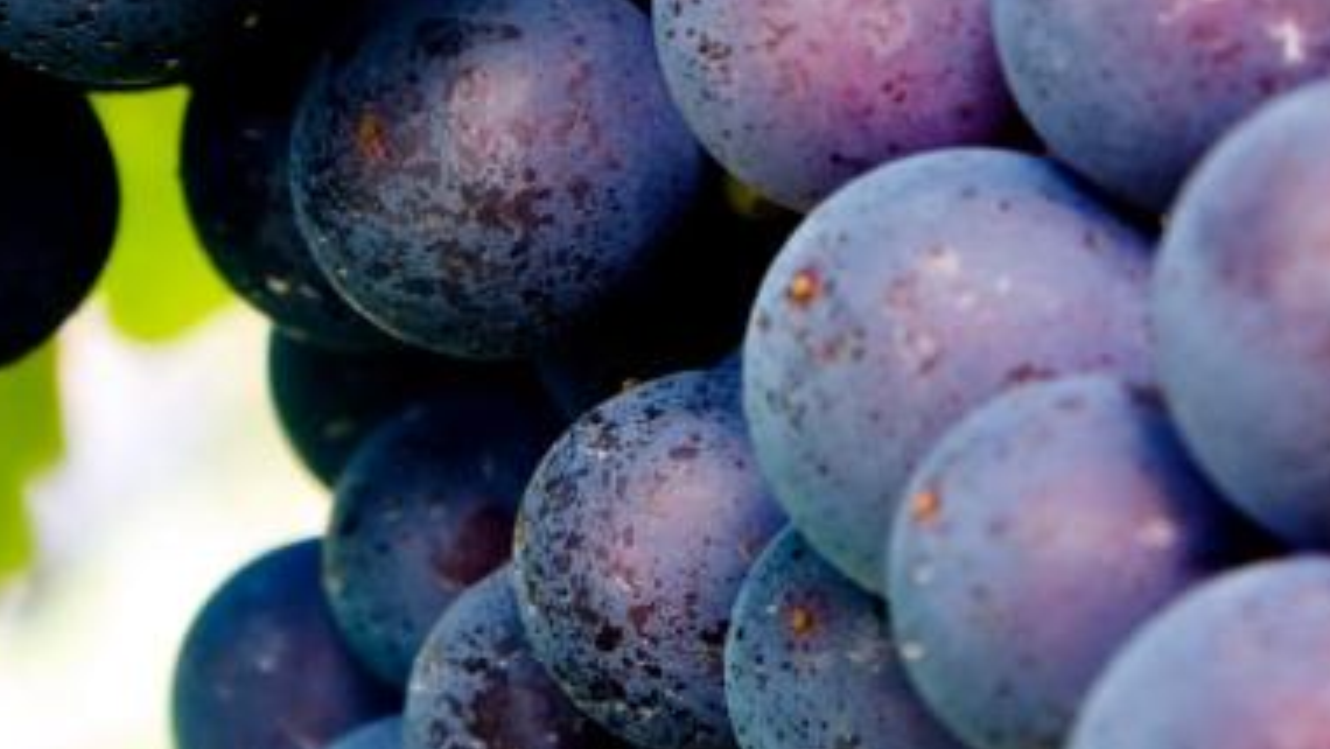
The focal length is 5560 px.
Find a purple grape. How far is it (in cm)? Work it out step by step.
Pixel: (925, 327)
Edge pixels: (764, 467), (1086, 194)
Span in the image = √((1086 - 764)² + (467 - 194)²) = 422 px
True span ≈ 1.4 cm
Depth = focal length × true span / span in the image = 5560 × 1.4 / 422 = 18.4 cm
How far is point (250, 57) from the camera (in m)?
0.228
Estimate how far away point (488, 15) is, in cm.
21.7
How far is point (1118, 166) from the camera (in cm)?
18.1
